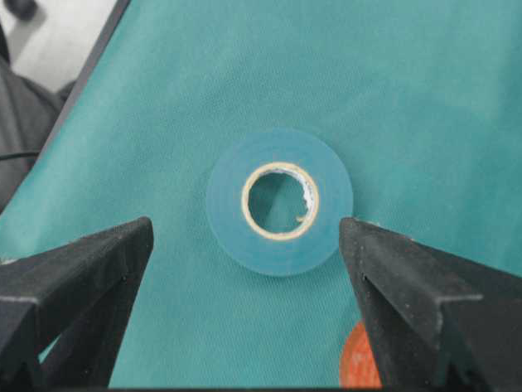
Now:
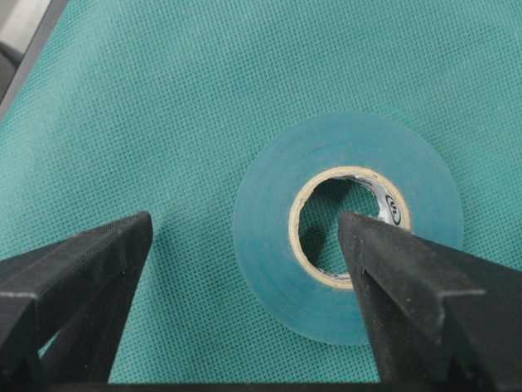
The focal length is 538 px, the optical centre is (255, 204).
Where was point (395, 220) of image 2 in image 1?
[311, 197]
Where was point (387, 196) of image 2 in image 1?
[305, 183]
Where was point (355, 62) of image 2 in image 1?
[288, 96]
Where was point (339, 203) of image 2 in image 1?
[277, 188]
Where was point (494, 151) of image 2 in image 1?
[379, 154]
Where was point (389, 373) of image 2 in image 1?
on the gripper
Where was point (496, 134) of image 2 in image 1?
[381, 143]
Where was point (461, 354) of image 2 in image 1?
on the gripper
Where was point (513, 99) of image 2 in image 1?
[392, 120]
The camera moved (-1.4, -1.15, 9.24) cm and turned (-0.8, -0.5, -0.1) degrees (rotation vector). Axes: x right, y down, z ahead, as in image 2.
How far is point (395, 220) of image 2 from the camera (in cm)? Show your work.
In image 1: (311, 197)
Lens distortion: small
Without the rotation = (311, 197) rotated by (0.8, 0.5, 0.1) degrees = (316, 190)
Parallax in x = 316 − 395 = -79 px
Pixels from centre = 316 − 255 = 61 px
Depth = (focal length × move right − pixels from centre × move ahead) / parallax = (538 × (-1.4) − 61 × 9.24) / (-79) = (-753.2 − 563.64) / (-79) = -1316.84 / (-79) = 16.7 cm
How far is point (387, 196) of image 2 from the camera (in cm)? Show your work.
In image 1: (305, 183)
Lens distortion: small
Without the rotation = (305, 183) rotated by (0.8, 0.5, 0.1) degrees = (310, 176)
Parallax in x = 310 − 387 = -77 px
Pixels from centre = 310 − 255 = 55 px
Depth = (focal length × move right − pixels from centre × move ahead) / parallax = (538 × (-1.4) − 55 × 9.24) / (-77) = (-753.2 − 508.2) / (-77) = -1261.4 / (-77) = 16.4 cm
